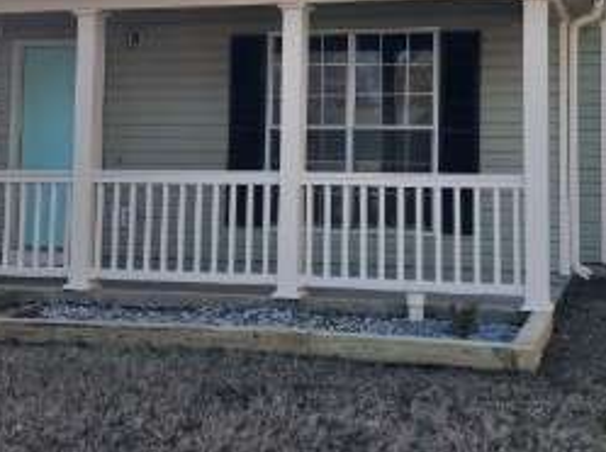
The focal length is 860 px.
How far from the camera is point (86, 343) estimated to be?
20.2 feet

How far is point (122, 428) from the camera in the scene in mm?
4437

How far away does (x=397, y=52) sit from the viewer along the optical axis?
799cm

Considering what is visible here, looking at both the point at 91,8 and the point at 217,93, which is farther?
the point at 217,93

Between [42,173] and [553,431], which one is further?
[42,173]

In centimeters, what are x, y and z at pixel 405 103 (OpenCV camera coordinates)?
(97, -116, 799)

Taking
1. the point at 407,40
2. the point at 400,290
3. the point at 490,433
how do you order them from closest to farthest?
the point at 490,433 → the point at 400,290 → the point at 407,40

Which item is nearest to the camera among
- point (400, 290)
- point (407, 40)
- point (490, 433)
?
point (490, 433)

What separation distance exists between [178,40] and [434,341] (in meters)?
4.76

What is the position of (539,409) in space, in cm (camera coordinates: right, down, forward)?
(124, 95, 457)

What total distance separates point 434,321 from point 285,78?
216 cm

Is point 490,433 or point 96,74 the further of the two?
point 96,74

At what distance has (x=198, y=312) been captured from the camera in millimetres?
7060

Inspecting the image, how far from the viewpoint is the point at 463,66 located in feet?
25.4

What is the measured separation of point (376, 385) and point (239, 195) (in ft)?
12.7

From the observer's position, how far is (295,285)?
22.3 ft

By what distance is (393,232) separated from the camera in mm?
8178

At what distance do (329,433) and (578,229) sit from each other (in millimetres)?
5283

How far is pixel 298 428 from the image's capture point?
4362mm

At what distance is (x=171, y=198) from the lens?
900 cm

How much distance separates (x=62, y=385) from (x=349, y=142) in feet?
12.5

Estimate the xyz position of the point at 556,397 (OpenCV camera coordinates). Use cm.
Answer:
(139, 93, 479)

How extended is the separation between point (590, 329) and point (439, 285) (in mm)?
1183
